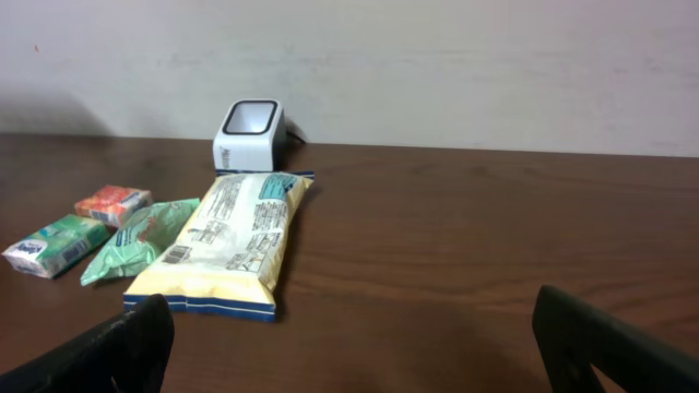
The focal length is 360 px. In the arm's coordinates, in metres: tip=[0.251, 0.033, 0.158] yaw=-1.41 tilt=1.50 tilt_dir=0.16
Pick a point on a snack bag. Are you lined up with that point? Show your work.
Snack bag: at (214, 273)
Where the gripper would land, going straight down: below the picture
Offset right in the picture ≈ -0.117 m
Offset up in the picture ≈ 0.161 m
Picture right, in the arm's axes = (cos(yaw), sin(yaw)) = (cos(-1.41), sin(-1.41)) = (0.160, -0.987)
Picture up, in the arm's axes = (-sin(yaw), cos(yaw)) = (0.987, 0.160)
Move = offset right * picture right + offset up * picture up = -0.117 * (0.160, -0.987) + 0.161 * (0.987, 0.160) = (0.140, 0.141) m
Target = tip + move = (0.251, 0.033) + (0.140, 0.141) = (0.391, 0.174) m
Length of the move = sqrt(0.140^2 + 0.141^2) = 0.199 m
Lined up (within 0.02 m)? 0.199 >= 0.02, so no
